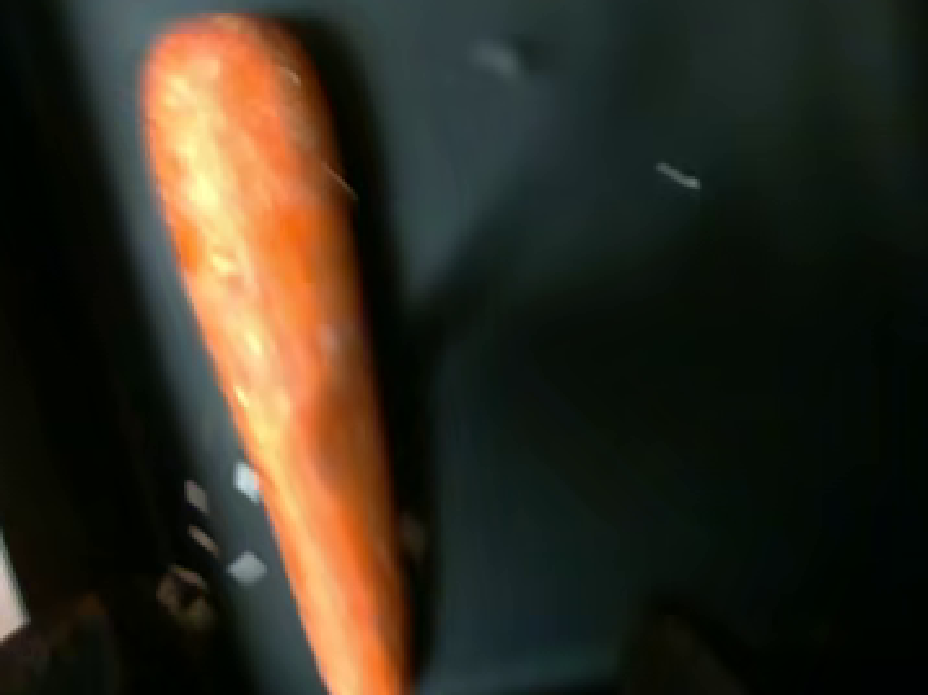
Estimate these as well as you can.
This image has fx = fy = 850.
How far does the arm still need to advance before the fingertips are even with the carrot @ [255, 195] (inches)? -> about 2.4 in
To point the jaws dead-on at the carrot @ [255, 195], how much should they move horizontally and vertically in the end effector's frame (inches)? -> 0.7 in to the left; 1.3 in up
